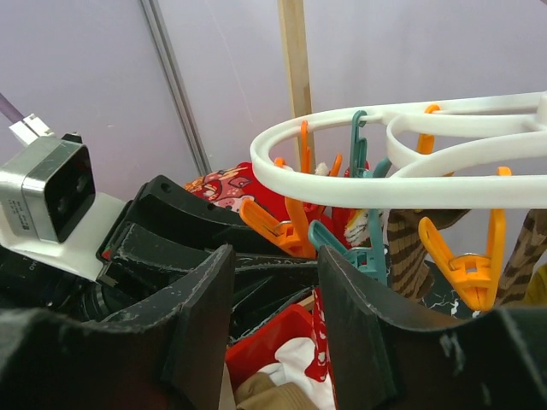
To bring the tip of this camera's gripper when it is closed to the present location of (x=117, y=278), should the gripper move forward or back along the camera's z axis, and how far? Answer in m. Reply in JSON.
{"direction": "forward", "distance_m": 0.033}

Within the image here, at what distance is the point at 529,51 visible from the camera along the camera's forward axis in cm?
38.5

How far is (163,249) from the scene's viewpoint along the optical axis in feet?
0.602

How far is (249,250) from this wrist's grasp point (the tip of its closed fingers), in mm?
72

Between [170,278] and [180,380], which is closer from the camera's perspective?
[180,380]

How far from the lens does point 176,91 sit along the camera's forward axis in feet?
2.780

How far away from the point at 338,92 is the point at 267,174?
1.551 ft

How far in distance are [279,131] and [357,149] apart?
0.050 meters

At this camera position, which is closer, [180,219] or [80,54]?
[180,219]

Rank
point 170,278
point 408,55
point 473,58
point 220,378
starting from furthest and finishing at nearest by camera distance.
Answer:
point 408,55, point 473,58, point 170,278, point 220,378

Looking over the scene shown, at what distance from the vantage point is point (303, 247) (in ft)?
0.668

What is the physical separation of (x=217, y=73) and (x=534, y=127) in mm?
689

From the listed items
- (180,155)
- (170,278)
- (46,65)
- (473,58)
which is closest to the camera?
(170,278)

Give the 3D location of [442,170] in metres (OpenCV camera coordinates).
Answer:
(0.071, -0.016, 0.142)

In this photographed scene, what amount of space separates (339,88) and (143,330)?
1.895 ft

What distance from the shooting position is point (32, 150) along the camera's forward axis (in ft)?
0.531

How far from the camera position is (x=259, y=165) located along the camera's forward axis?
6.47 inches

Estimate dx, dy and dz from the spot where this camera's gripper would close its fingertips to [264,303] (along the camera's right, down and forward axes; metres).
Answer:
(-0.006, 0.042, 0.067)

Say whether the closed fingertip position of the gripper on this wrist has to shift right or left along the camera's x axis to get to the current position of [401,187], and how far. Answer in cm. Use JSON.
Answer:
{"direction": "right", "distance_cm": 4.9}

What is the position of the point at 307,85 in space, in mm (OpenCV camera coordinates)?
(35, -140, 380)

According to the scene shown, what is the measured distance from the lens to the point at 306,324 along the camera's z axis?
53.5 centimetres

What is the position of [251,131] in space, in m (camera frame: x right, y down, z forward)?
(-0.059, -0.182, 0.784)

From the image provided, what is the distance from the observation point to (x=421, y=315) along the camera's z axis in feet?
0.231

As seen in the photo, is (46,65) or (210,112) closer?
(46,65)

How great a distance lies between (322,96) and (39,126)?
1.638 feet

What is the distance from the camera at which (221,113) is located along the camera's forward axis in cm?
81.5

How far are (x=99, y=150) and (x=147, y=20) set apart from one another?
0.314 metres
